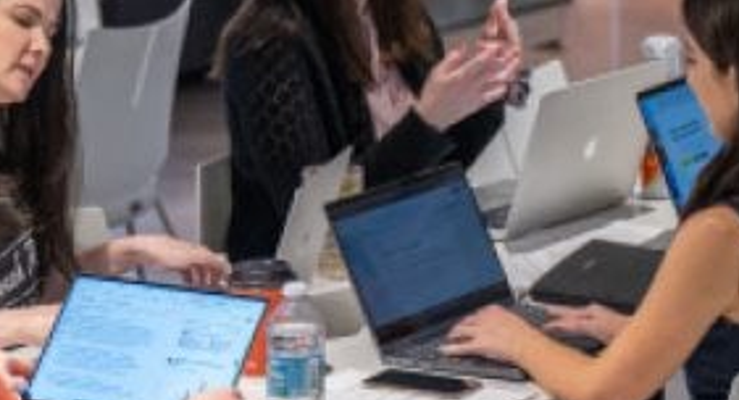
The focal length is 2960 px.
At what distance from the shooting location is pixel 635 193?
553cm

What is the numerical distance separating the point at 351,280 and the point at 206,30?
6.75 meters

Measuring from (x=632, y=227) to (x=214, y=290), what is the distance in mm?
1472

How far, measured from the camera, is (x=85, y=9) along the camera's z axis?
8016mm

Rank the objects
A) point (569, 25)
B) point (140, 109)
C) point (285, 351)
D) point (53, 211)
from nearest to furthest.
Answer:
point (285, 351), point (53, 211), point (140, 109), point (569, 25)

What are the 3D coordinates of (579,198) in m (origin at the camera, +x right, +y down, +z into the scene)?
(0.38, 0.00, 5.30)

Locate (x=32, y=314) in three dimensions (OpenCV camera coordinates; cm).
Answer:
(-48, 16, 425)

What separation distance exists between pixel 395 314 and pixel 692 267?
594 mm

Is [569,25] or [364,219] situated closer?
[364,219]

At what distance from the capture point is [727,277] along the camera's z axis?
382 cm

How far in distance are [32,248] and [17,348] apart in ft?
0.90

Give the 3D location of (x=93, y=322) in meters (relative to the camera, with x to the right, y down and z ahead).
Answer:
(-0.37, 0.16, 3.95)

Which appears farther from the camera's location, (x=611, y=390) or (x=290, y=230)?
(x=290, y=230)

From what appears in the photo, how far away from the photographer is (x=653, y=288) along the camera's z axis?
3.86m

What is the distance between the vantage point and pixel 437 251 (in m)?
4.37

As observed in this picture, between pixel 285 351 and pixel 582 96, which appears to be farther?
pixel 582 96

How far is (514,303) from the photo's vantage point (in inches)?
178

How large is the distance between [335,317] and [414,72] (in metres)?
1.01

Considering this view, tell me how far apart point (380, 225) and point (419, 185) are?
0.11 metres

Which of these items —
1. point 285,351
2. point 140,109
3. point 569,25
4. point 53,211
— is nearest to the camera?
point 285,351

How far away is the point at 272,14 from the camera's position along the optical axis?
16.9 feet

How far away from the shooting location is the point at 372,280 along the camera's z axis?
4.24 metres

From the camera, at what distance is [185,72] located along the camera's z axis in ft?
35.4
